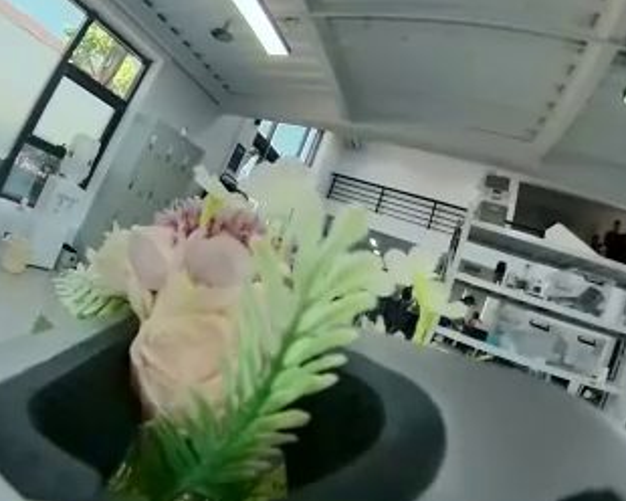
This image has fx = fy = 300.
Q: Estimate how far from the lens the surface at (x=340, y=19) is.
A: about 1.99 metres
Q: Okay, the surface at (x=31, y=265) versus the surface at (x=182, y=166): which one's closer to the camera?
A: the surface at (x=31, y=265)
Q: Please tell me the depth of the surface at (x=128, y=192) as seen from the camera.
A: about 2.68 metres
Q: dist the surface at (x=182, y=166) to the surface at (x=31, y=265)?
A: about 1.97 metres
